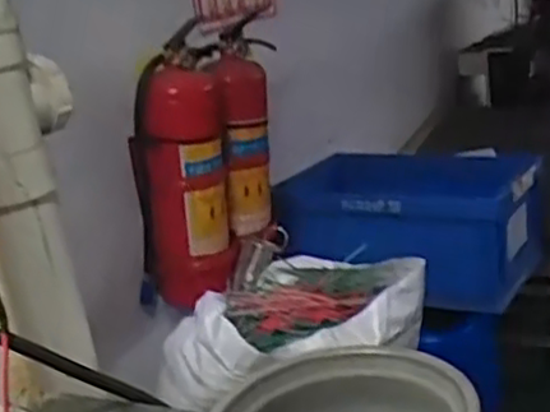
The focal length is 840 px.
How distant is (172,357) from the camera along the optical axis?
111.8 cm

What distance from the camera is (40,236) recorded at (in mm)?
978

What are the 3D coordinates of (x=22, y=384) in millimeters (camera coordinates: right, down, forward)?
(-239, 171, 824)

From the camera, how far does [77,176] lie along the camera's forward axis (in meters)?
1.405

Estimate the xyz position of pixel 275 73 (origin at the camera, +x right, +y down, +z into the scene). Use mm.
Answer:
(4, -374, 2400)

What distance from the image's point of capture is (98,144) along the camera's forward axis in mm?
1416

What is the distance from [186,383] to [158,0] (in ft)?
2.249

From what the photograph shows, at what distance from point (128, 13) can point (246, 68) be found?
211 millimetres

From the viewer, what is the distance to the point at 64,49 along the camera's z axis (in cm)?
135.6

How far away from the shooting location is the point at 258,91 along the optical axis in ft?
4.856

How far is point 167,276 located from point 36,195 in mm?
556

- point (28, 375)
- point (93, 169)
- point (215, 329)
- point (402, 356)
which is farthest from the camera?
point (93, 169)

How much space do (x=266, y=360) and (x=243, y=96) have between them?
0.617m

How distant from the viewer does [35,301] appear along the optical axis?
97.1cm

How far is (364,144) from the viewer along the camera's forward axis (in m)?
2.833

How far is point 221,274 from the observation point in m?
1.520

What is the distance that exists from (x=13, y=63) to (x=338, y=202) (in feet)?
3.026

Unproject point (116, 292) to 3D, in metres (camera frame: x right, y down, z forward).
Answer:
(-0.268, 0.150, 1.467)

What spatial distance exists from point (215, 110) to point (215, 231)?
0.676ft

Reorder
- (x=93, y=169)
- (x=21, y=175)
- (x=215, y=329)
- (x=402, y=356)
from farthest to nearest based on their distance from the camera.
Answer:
(x=93, y=169) → (x=215, y=329) → (x=21, y=175) → (x=402, y=356)

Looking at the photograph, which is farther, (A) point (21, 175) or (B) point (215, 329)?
(B) point (215, 329)
